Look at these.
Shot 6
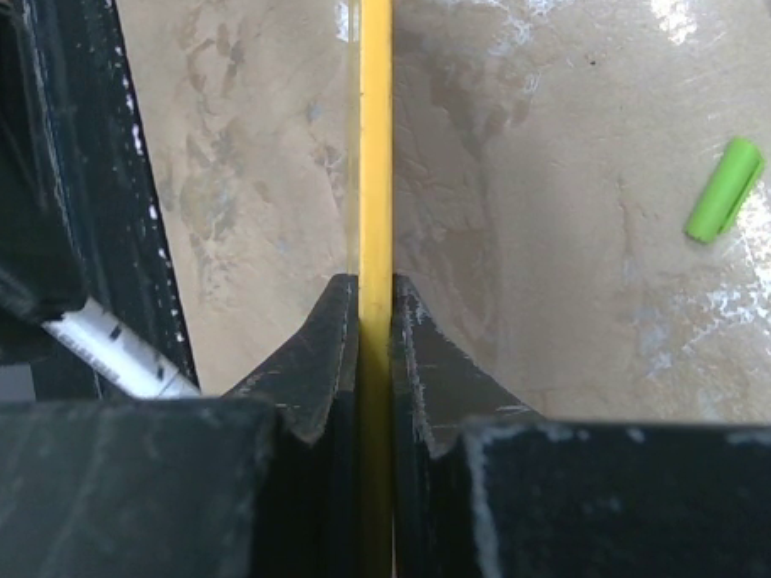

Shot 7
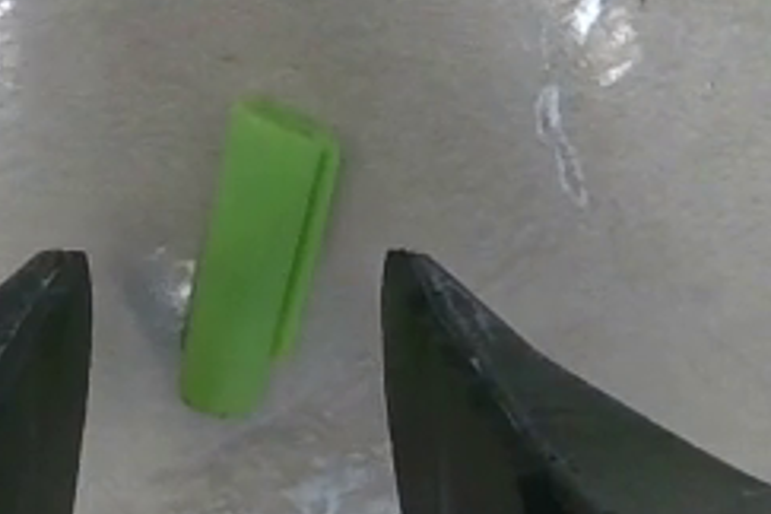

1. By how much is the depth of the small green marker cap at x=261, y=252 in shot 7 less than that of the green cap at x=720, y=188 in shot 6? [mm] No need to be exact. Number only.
99
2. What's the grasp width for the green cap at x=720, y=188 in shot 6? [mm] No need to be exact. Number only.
17
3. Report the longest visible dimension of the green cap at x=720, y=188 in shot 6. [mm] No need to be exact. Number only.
42
